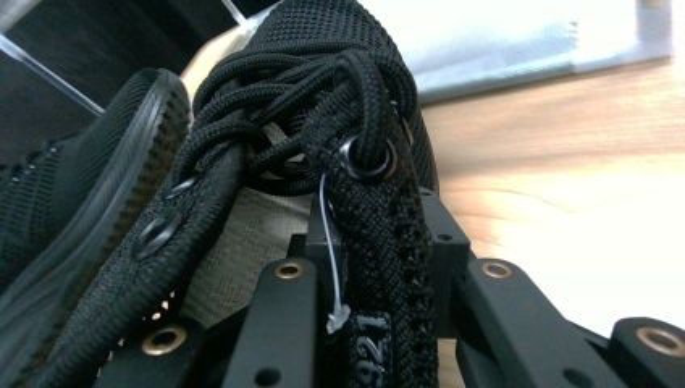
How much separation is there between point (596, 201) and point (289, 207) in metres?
0.12

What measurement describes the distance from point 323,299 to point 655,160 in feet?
0.46

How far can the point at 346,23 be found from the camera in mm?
126

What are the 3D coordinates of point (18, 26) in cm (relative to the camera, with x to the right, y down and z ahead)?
(-97.2, -50.2, 105.4)

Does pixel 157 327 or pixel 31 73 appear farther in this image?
pixel 31 73

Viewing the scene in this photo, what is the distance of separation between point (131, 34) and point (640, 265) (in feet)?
5.14

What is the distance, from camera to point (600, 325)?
0.379ft

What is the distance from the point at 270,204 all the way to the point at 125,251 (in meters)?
0.04

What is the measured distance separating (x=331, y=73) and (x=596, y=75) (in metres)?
0.15

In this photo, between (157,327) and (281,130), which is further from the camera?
(281,130)

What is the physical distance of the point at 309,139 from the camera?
0.08 metres

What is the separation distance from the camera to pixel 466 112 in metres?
0.20

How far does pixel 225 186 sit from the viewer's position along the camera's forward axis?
81mm

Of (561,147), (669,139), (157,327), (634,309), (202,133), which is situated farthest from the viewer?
(561,147)

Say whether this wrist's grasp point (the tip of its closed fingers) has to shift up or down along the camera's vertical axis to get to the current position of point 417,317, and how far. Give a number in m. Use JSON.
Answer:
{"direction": "down", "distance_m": 0.019}

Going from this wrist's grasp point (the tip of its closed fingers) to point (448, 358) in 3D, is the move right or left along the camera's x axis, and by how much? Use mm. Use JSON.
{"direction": "right", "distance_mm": 23}

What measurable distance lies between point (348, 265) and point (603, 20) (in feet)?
0.65

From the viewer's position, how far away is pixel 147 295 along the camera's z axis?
0.212ft

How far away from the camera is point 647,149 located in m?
0.14

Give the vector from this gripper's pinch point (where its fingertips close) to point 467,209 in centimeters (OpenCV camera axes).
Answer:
(5.1, 0.1, 5.4)

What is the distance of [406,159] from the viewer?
0.08m

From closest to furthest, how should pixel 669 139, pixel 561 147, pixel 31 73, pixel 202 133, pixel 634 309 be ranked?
pixel 202 133 < pixel 634 309 < pixel 669 139 < pixel 561 147 < pixel 31 73

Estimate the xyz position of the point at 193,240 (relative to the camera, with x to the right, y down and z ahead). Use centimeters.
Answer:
(-3.0, 0.9, 7.1)

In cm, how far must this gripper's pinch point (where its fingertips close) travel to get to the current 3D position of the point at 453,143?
10.2

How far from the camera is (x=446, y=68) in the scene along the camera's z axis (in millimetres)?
226

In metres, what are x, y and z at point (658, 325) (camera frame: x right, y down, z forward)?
(0.055, 0.023, 0.061)

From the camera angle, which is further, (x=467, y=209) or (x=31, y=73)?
(x=31, y=73)
